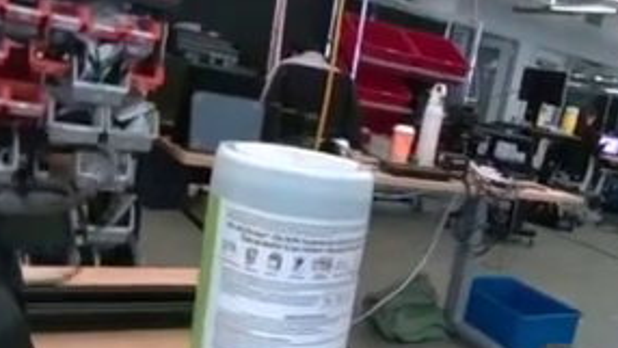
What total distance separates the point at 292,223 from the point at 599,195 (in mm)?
6105

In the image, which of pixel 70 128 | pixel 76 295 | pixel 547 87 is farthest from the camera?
pixel 547 87

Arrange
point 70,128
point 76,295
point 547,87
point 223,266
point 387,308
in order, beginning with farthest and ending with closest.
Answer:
point 547,87
point 387,308
point 70,128
point 76,295
point 223,266

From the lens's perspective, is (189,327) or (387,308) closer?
(189,327)

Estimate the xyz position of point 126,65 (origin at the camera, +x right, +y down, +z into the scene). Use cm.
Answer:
(-53.9, -31.8, 226.7)

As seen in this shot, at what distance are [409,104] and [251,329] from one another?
5068 mm

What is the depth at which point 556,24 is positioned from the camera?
5.769m

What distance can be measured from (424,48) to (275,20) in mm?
1155

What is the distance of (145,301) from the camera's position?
72.7cm

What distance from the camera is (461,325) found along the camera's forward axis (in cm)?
325.7

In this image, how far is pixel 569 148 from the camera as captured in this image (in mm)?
5510

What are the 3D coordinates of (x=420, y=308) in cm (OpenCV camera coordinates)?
(53.1, 63.7, 326.8)

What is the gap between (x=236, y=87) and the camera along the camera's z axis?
8.148 ft

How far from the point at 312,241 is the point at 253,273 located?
42 mm

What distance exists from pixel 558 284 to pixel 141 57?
307.8 cm

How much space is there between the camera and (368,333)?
3.132 metres

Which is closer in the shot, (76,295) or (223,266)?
(223,266)

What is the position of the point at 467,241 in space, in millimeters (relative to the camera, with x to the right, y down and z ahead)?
(731, 306, 3156)

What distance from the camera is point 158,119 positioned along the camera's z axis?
7.850 feet

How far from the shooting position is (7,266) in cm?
48.6

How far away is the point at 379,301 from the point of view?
9.990 ft

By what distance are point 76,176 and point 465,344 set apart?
6.229 feet

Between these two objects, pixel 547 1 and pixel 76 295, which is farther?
pixel 547 1
